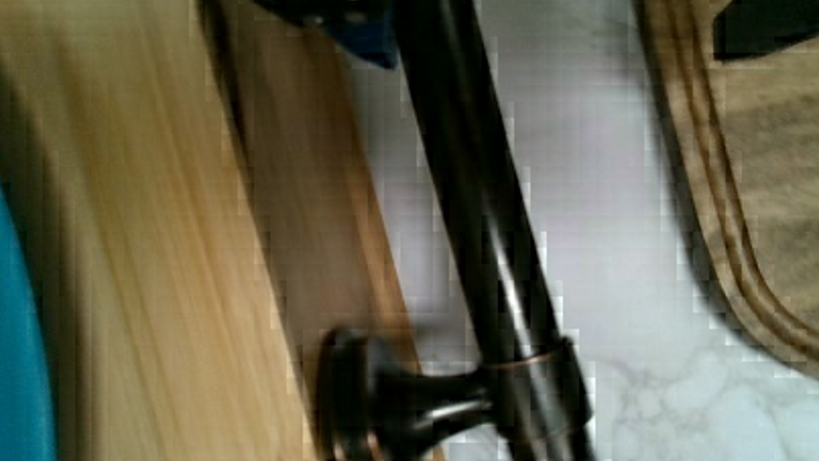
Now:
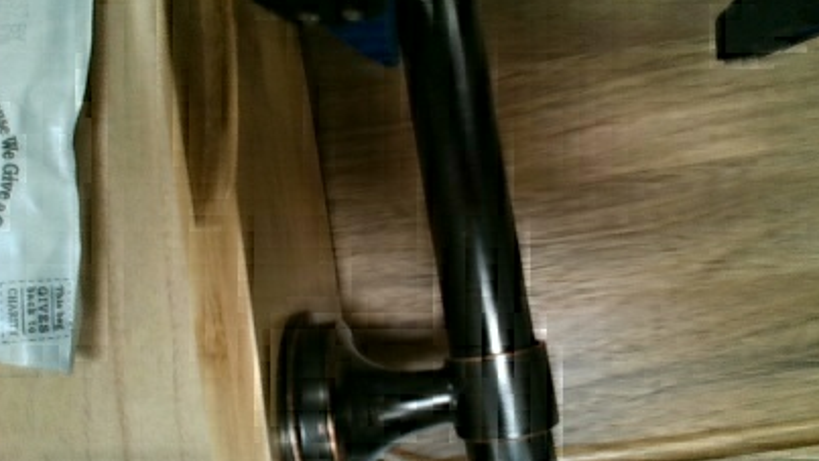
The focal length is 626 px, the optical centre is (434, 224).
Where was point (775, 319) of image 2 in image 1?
out of view
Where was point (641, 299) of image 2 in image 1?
out of view
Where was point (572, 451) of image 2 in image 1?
out of view
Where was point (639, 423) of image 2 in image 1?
out of view
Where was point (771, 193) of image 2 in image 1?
out of view
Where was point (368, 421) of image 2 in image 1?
moved
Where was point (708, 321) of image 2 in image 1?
out of view
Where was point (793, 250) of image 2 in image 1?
out of view
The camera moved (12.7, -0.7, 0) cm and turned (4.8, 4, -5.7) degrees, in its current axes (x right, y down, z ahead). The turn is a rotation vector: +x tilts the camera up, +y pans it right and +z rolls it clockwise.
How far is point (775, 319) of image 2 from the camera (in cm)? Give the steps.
In image 1: out of view, so can't triangulate
Depth by eye ~ 21.6 cm
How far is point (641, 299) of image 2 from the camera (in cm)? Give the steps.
In image 1: out of view, so can't triangulate
Depth by eye ~ 21.8 cm
